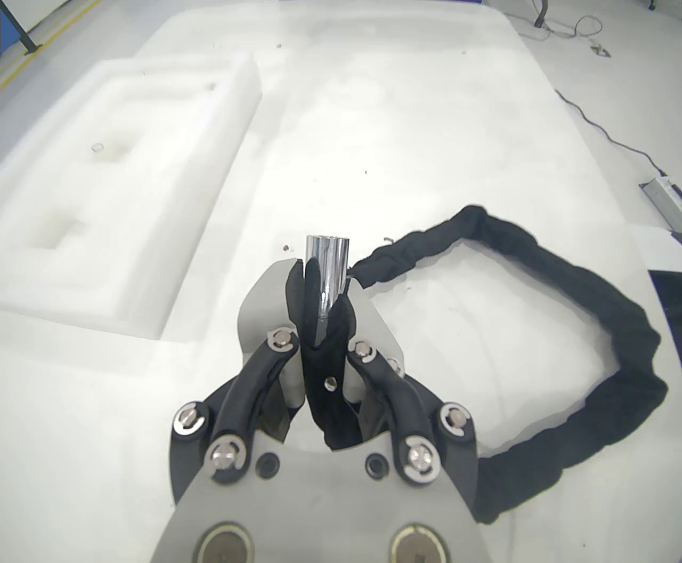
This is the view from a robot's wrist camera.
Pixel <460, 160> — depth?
Estimated at 237 mm.
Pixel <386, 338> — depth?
Estimated at 96 mm.
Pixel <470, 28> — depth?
Estimated at 356 mm.
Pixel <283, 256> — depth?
Estimated at 200 mm.
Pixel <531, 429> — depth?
Estimated at 142 mm.
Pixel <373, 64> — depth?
Estimated at 317 mm.
